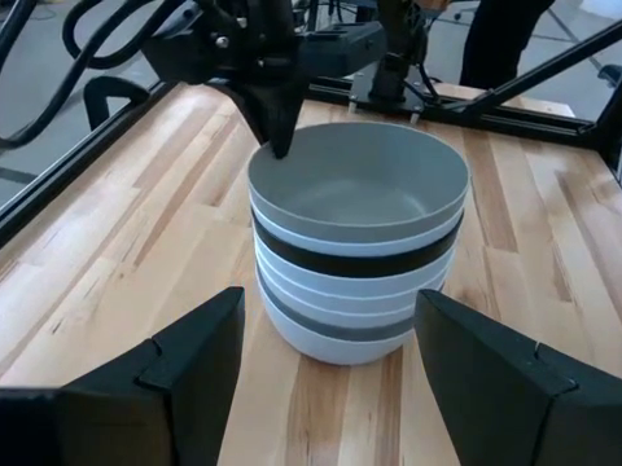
Q1. Quick one: depth of the spot at [424, 260]? I need it in inches. Reply in plain English.
A1. Approximately 11.1 in.

Q2. At what distance from the camera does the spot at [222, 124] appear? I need it in inches. Reply in plain English.
A2. Close to 26.0 in.

Q3. Give the 3D distance separating the spot at [318, 275] and the spot at [23, 118]. I need it in inches. Reply in plain English.
A3. Approximately 106.2 in.

Q4. Compared with the spot at [368, 146], is the spot at [23, 118] closer to the camera? (Y/N)
A4. N.

